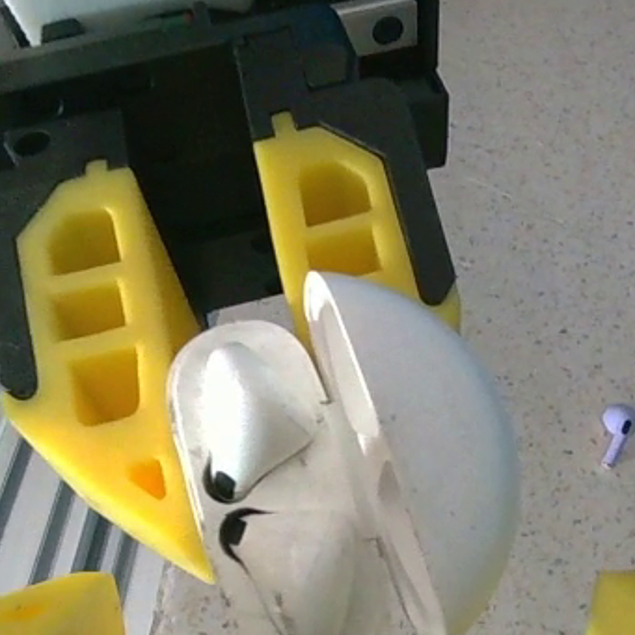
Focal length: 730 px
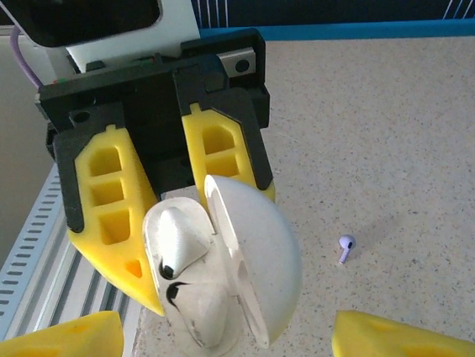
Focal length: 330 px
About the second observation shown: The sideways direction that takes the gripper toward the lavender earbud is right.
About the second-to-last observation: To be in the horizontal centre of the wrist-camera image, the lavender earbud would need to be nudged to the left.
